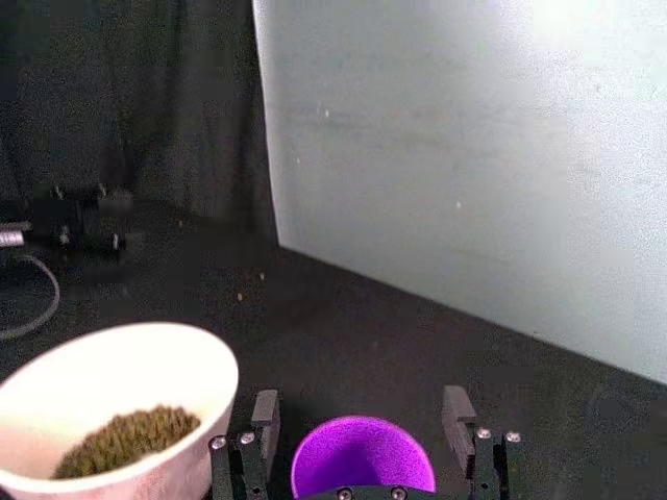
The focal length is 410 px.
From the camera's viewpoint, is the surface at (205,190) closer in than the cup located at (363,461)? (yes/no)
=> No
